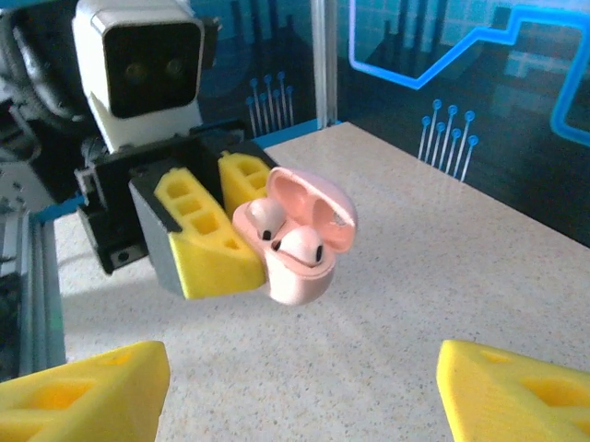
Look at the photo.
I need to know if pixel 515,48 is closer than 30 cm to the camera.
no
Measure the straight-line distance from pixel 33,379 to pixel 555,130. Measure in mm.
About 641 mm apart.
